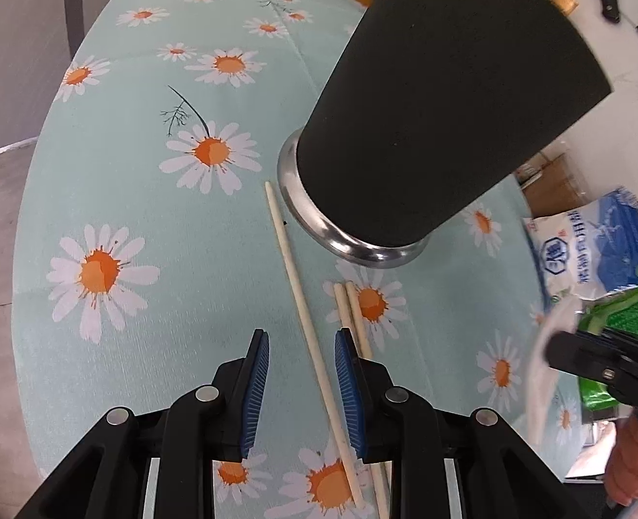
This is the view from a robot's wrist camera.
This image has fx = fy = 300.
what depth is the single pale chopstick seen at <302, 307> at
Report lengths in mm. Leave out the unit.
152
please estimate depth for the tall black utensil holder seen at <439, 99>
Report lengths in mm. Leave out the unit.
88
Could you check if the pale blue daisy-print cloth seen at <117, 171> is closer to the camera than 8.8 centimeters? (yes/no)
No
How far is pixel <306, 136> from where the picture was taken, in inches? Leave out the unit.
6
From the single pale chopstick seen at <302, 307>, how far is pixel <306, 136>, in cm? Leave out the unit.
10
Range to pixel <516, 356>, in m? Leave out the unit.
0.20
